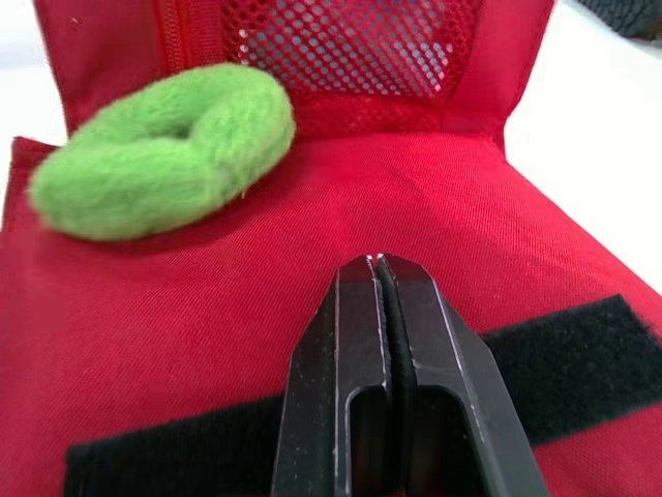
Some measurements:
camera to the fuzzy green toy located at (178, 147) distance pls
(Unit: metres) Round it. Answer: 0.10 m
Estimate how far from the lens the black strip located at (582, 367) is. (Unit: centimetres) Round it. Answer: 9 cm
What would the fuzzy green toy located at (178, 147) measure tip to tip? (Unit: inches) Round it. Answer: 3 in
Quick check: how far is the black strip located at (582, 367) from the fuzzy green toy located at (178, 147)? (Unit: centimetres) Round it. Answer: 10 cm
